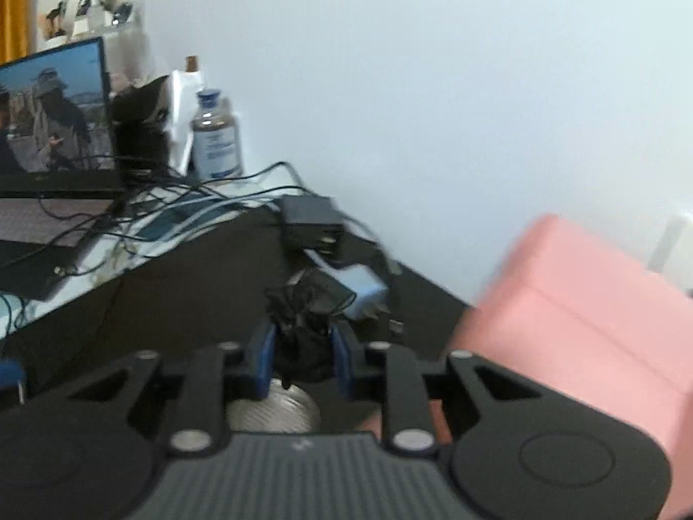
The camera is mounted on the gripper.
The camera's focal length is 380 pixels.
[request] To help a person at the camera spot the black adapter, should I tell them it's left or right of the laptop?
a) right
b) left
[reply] a
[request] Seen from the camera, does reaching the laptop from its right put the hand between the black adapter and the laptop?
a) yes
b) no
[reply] a
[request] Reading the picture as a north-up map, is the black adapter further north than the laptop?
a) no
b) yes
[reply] a
